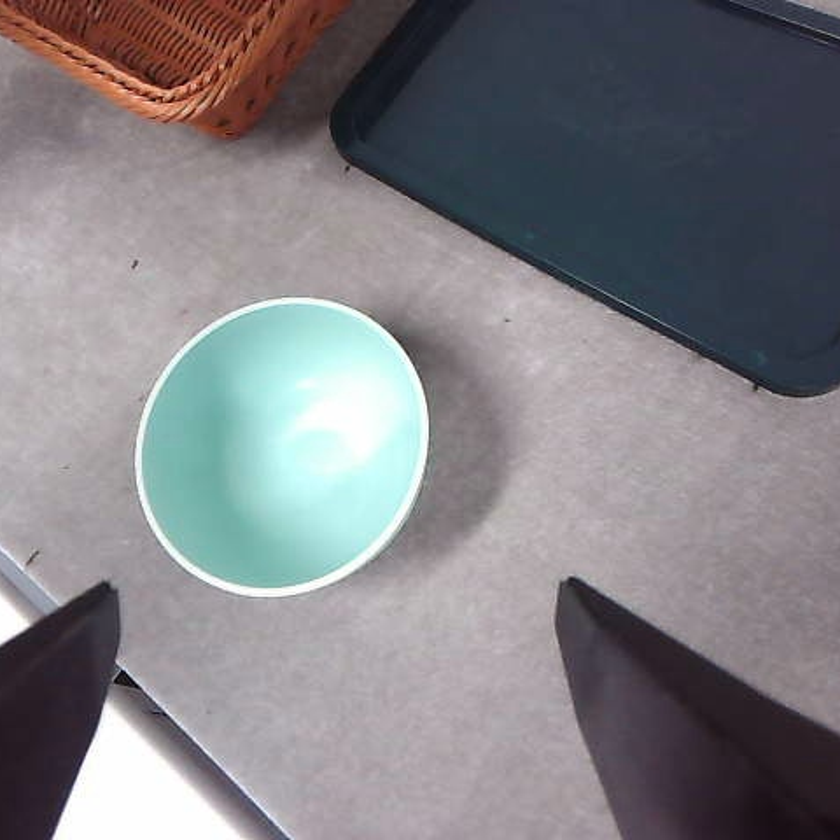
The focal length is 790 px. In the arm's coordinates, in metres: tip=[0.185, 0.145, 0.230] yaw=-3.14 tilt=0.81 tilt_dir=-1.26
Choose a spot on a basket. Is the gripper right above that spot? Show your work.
Basket: at (158, 53)
Going straight down, the gripper lands at: (497, 688)
Error right in the image ≈ -0.164 m
Error up in the image ≈ 0.342 m
Image right, in the arm's axes = (cos(yaw), sin(yaw)) = (cos(-3.14), sin(-3.14)) = (-1.000, -0.002)
Image up, in the arm's axes = (-sin(yaw), cos(yaw)) = (0.002, -1.000)
Move = error right * image right + error up * image up = -0.164 * (-1.000, -0.002) + 0.342 * (0.002, -1.000) = (0.165, -0.342) m
New position = tip + move = (0.185, 0.145) + (0.165, -0.342) = (0.350, -0.197) m
Distance to move = sqrt(0.165^2 + (-0.342)^2) = 0.380 m
Lined up (within 0.02 m)? 0.380 >= 0.02, so no
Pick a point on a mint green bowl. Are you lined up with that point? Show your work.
Mint green bowl: at (284, 447)
Going straight down, the gripper lands at: (497, 688)
Error right in the image ≈ -0.088 m
Error up in the image ≈ 0.104 m
Image right, in the arm's axes = (cos(yaw), sin(yaw)) = (cos(-3.14), sin(-3.14)) = (-1.000, -0.002)
Image up, in the arm's axes = (-sin(yaw), cos(yaw)) = (0.002, -1.000)
Move = error right * image right + error up * image up = -0.088 * (-1.000, -0.002) + 0.104 * (0.002, -1.000) = (0.088, -0.104) m
New position = tip + move = (0.185, 0.145) + (0.088, -0.104) = (0.273, 0.041) m
Distance to move = sqrt(0.088^2 + (-0.104)^2) = 0.136 m
Lined up (within 0.02 m)? 0.136 >= 0.02, so no
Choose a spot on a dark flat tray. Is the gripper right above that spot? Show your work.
Dark flat tray: at (639, 167)
Going straight down, the gripper lands at: (497, 688)
Error right in the image ≈ 0.079 m
Error up in the image ≈ 0.221 m
Image right, in the arm's axes = (cos(yaw), sin(yaw)) = (cos(-3.14), sin(-3.14)) = (-1.000, -0.002)
Image up, in the arm's axes = (-sin(yaw), cos(yaw)) = (0.002, -1.000)
Move = error right * image right + error up * image up = 0.079 * (-1.000, -0.002) + 0.221 * (0.002, -1.000) = (-0.079, -0.221) m
New position = tip + move = (0.185, 0.145) + (-0.079, -0.221) = (0.106, -0.076) m
Distance to move = sqrt((-0.079)^2 + (-0.221)^2) = 0.235 m
Lined up (within 0.02 m)? 0.235 >= 0.02, so no
